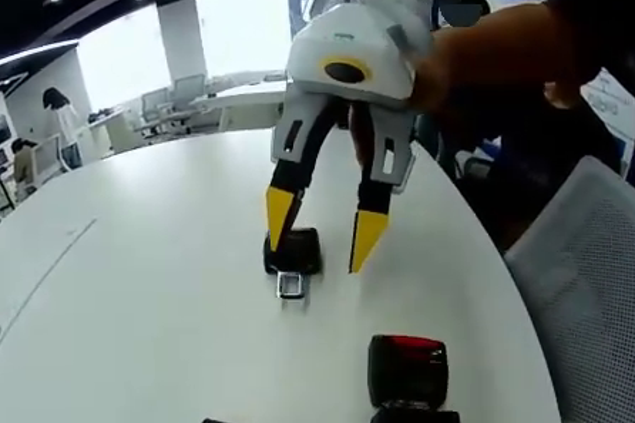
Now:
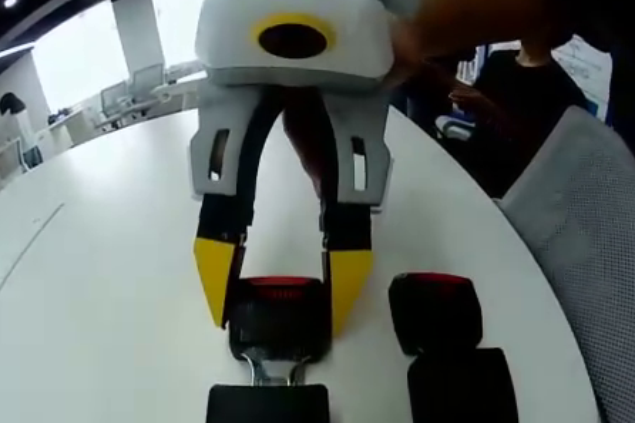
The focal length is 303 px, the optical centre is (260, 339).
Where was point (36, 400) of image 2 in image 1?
[58, 402]
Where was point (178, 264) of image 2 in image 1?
[193, 299]
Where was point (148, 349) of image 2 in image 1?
[158, 374]
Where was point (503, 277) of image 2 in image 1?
[492, 336]
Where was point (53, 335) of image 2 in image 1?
[78, 347]
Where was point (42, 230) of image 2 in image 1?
[75, 241]
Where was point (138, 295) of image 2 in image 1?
[156, 324]
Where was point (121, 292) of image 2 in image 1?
[141, 319]
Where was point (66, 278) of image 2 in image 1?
[94, 296]
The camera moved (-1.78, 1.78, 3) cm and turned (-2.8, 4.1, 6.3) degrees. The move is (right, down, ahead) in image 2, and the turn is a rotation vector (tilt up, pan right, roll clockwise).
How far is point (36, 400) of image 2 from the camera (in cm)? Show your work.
Same point in image 1: (58, 402)
Lens distortion: too large to triangulate
Depth by eye ≈ 16.6 cm
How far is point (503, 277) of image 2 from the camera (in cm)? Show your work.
Same point in image 1: (492, 336)
Lens distortion: too large to triangulate
Depth by eye ≈ 18.5 cm
